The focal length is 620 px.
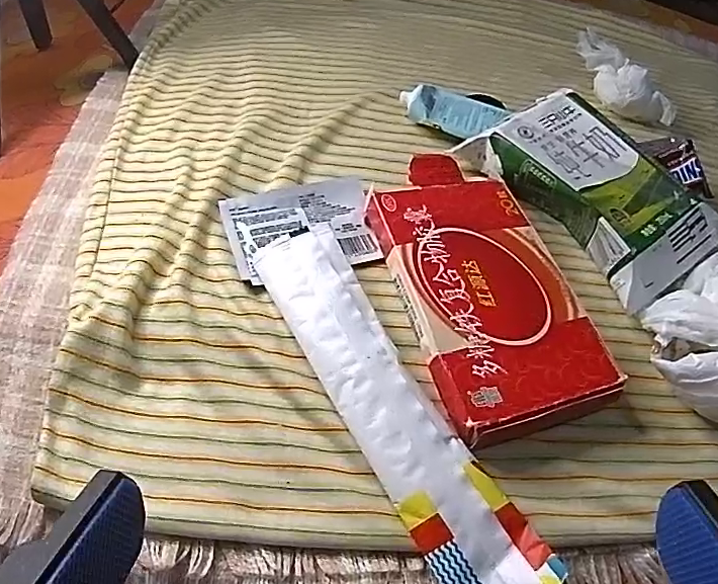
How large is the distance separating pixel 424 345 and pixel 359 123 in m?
0.17

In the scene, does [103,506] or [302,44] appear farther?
[302,44]

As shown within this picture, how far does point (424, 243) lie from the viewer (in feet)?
0.96

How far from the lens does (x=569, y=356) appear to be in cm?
26.0

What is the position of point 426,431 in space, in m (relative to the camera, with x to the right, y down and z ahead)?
(0.026, 0.055, 0.239)

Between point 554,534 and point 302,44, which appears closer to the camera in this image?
point 554,534

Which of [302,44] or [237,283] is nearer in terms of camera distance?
[237,283]

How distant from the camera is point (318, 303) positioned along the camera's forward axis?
0.901ft

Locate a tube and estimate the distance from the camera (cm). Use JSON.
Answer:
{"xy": [443, 110], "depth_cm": 37.4}

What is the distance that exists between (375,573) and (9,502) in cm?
15.5

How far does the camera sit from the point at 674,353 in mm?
266

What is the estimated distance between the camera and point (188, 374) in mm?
266

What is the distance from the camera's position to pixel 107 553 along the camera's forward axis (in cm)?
9.2

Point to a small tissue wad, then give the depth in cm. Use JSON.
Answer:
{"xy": [624, 80], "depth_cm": 40.5}

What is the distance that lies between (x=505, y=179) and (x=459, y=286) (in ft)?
0.30

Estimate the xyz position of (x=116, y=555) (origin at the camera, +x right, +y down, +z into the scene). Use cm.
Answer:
(-4.2, 4.5, 9.6)

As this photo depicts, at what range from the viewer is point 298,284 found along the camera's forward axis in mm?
281

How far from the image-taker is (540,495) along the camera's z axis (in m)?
0.24

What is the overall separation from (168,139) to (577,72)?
31.5 centimetres

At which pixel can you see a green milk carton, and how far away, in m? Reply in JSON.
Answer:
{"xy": [605, 192], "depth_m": 0.313}

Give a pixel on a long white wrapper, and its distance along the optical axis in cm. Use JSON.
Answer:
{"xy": [391, 403], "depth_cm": 24.7}

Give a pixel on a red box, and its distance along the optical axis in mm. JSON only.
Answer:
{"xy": [492, 313], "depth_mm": 272}
